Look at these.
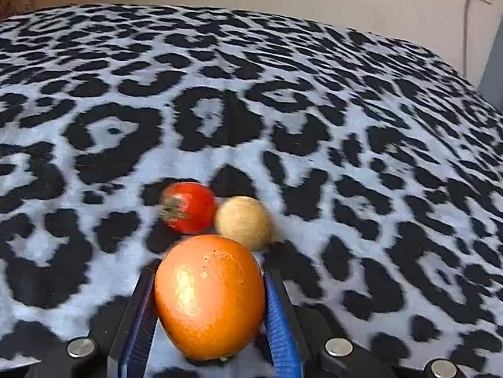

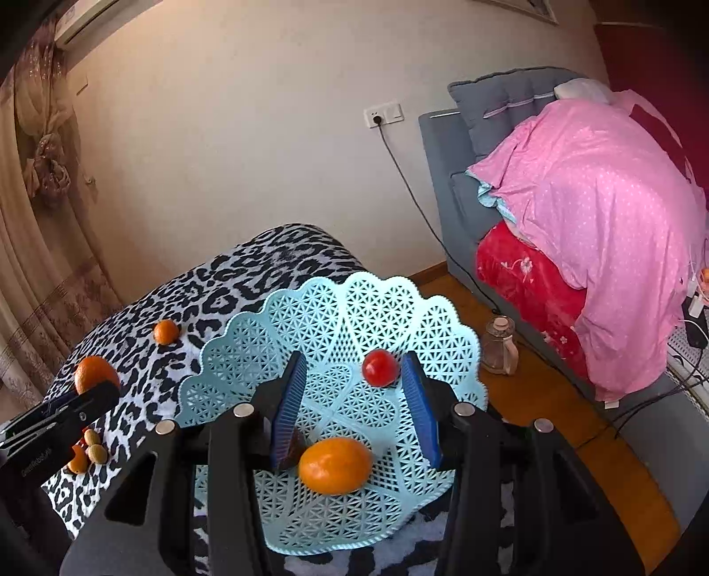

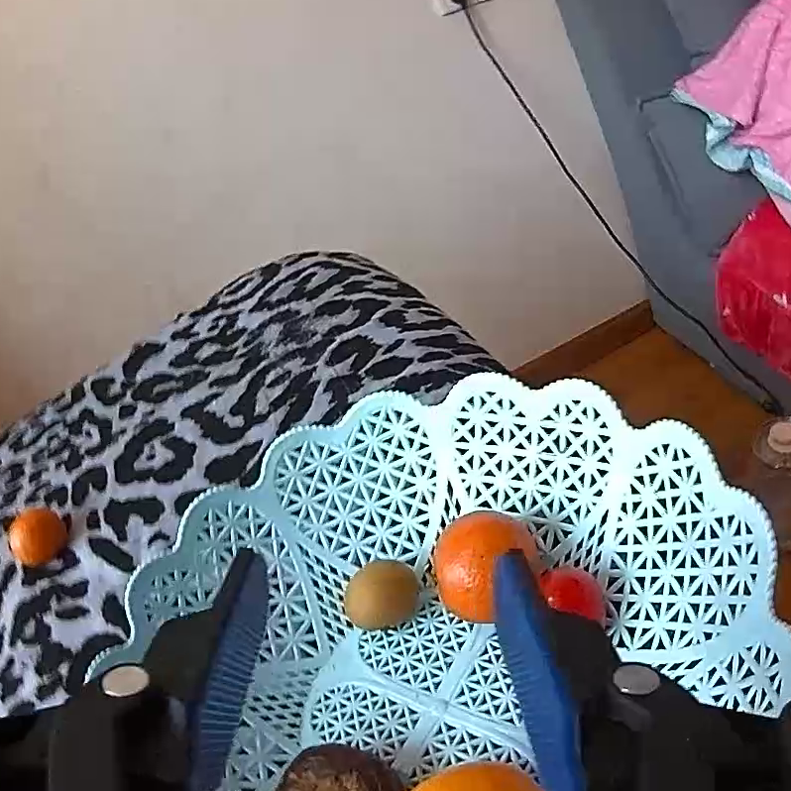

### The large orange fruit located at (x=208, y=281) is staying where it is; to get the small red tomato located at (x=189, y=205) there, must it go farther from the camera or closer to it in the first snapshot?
closer

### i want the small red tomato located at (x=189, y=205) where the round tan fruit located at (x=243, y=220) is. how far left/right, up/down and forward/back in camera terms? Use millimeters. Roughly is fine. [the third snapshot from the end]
right by 26 millimetres, down by 7 millimetres, back by 2 millimetres

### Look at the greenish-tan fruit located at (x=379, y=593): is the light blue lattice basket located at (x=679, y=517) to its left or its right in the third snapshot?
right

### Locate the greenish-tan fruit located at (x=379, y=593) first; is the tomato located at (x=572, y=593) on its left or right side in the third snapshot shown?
right

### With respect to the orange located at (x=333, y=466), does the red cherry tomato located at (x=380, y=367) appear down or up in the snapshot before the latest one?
up

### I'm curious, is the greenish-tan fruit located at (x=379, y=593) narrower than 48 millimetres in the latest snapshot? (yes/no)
yes

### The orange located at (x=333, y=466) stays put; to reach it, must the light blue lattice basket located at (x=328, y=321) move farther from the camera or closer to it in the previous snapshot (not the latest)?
closer

